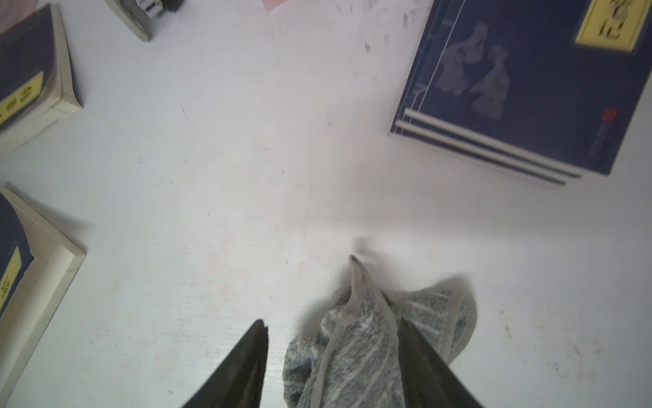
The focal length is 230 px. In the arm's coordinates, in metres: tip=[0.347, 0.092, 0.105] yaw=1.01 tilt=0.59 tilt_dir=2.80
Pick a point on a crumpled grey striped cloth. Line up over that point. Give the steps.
Crumpled grey striped cloth: pixel (363, 338)
Spot straight below the gripper: (343, 283)
Gap right in the image ≈ 0.016 m
Gap up in the image ≈ -0.017 m
Image right, in the arm's axes = (cos(yaw), sin(yaw)) = (cos(1.01), sin(1.01)) = (0.532, 0.847)
Image up, in the arm's axes = (-sin(yaw), cos(yaw)) = (-0.847, 0.532)
Move = gap right × image right + gap up × image up = 0.016 × (0.532, 0.847) + (-0.017) × (-0.847, 0.532) = (0.023, 0.005) m
Target = tip + move = (0.347, 0.092) + (0.023, 0.005) = (0.370, 0.097) m
Length of the move = √(0.023² + 0.005²) = 0.024 m
Lined up before the move (within 0.02 m)? 0.024 ≥ 0.02, so no
